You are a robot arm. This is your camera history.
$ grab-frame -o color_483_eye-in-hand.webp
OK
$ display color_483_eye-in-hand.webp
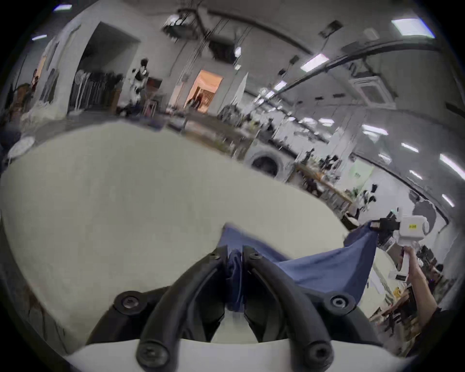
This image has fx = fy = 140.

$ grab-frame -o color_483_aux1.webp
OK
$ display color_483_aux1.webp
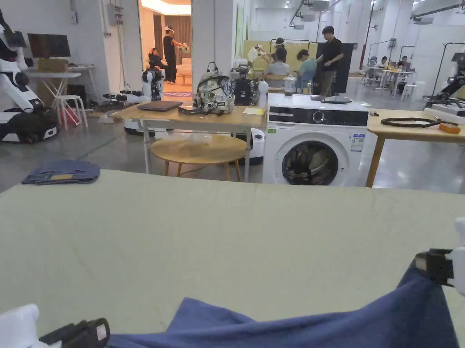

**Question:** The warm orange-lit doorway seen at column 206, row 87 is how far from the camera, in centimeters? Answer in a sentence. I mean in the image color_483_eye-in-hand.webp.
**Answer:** The camera is separated from the warm orange-lit doorway seen at column 206, row 87 by 520.8 centimetres.

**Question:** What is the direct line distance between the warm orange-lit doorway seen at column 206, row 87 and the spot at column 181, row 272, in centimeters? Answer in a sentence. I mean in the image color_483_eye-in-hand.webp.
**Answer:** The Euclidean distance from the warm orange-lit doorway seen at column 206, row 87 to the spot at column 181, row 272 measures 692.7 centimetres.

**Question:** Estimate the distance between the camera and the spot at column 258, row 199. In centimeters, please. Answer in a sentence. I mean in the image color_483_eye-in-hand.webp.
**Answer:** The distance between the camera and the spot at column 258, row 199 comes out to 68.4 centimetres.

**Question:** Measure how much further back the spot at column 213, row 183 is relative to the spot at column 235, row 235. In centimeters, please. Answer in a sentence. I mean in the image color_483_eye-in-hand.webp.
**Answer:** The additional distance from the camera to the spot at column 213, row 183, beyond the spot at column 235, row 235, is 20.8 centimetres.

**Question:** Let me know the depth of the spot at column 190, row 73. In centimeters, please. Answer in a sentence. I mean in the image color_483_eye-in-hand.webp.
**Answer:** The spot at column 190, row 73 is at a depth of 465.5 centimetres.

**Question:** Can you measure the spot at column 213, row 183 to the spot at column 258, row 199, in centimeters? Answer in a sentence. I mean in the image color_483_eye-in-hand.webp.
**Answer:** The vector from the spot at column 213, row 183 to the spot at column 258, row 199 has a length of 23.8 centimetres.

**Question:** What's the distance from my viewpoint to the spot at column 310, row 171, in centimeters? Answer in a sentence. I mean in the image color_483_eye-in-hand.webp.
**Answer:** The spot at column 310, row 171 appears at a camera distance of 167.3 centimetres.

